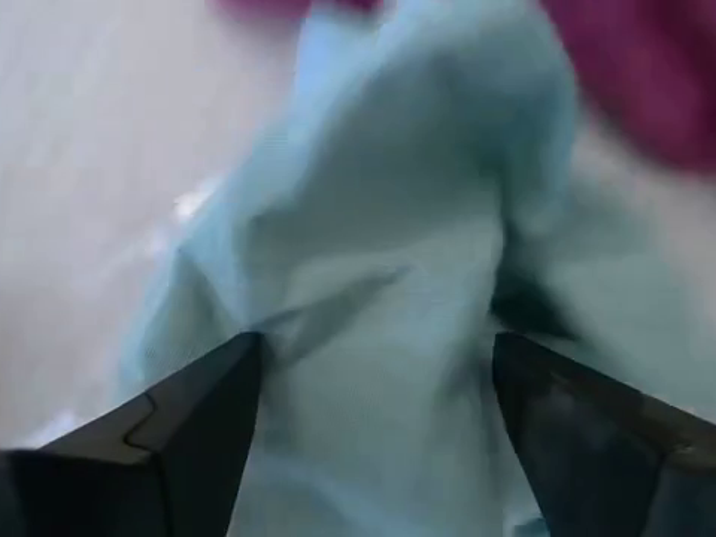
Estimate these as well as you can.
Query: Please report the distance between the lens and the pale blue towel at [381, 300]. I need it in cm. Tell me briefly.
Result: Somewhere near 10.6 cm.
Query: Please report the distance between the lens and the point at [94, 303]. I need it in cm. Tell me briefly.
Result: Somewhere near 17.0 cm.
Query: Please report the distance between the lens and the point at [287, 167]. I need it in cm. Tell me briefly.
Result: Somewhere near 9.8 cm.
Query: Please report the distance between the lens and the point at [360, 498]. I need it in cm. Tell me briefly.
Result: Somewhere near 11.0 cm.
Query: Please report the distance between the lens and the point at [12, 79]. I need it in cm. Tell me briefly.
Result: Somewhere near 15.9 cm.
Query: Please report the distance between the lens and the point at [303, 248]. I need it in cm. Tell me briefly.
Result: Somewhere near 10.4 cm.
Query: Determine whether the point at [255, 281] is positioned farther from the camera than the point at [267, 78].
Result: no
